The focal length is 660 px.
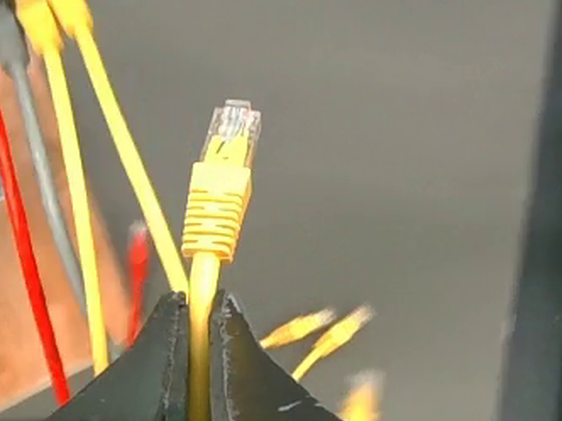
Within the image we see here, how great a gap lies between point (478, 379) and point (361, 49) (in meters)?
0.288

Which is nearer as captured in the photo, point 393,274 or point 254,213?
point 393,274

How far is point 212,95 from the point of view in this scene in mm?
576

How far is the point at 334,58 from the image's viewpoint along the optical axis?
0.576 metres

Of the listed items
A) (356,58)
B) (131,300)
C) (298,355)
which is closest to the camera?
(298,355)

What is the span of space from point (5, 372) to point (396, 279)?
29.1 cm

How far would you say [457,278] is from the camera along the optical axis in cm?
46.7

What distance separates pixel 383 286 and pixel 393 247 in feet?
0.101

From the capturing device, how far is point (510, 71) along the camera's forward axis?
54.4 cm

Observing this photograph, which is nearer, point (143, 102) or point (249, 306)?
point (249, 306)

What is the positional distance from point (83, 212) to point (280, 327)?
0.260 meters

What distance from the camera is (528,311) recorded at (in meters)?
0.453

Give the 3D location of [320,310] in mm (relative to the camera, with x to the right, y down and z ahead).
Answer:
(27, 70, 467)

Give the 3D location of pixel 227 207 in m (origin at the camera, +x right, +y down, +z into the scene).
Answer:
(-0.012, -0.001, 0.146)

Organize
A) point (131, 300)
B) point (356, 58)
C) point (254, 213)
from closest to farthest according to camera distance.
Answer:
point (131, 300) → point (254, 213) → point (356, 58)

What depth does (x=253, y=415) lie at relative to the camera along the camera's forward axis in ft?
0.264

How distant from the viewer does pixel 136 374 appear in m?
0.094

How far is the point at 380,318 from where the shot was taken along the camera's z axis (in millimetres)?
459

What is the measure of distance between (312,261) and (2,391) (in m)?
0.245

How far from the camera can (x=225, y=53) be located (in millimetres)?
599

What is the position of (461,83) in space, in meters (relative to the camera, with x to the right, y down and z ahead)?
(0.140, -0.100, 0.545)

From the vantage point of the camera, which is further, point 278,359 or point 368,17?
point 368,17

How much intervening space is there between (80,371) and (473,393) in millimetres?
266
